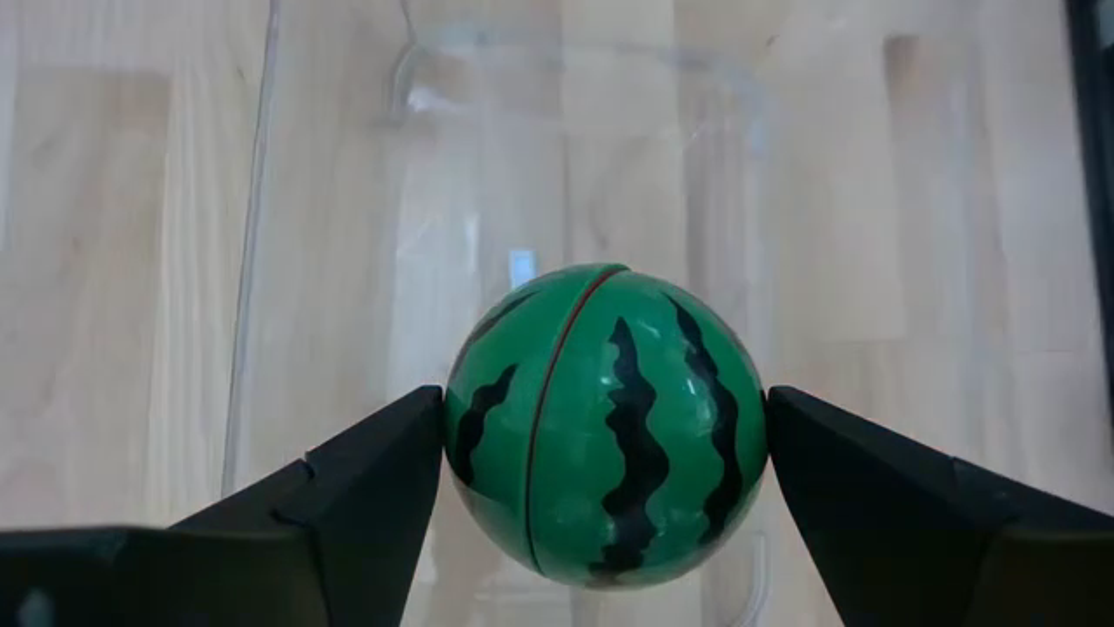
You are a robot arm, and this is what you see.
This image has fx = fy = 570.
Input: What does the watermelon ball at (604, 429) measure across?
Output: 5.5 cm
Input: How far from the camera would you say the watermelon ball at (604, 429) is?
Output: 8.4 cm
